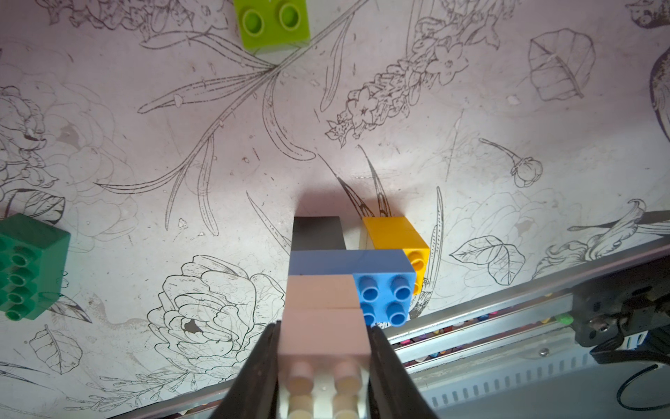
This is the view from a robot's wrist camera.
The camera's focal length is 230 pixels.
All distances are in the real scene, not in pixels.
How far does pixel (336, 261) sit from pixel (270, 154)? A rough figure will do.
I get 73 mm.

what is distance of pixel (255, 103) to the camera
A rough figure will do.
134 mm from the camera.

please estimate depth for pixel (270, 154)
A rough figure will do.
Roughly 145 mm from the viewpoint.

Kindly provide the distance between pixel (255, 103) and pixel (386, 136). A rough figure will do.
It's about 79 mm.

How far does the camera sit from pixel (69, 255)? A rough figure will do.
166 mm, roughly.

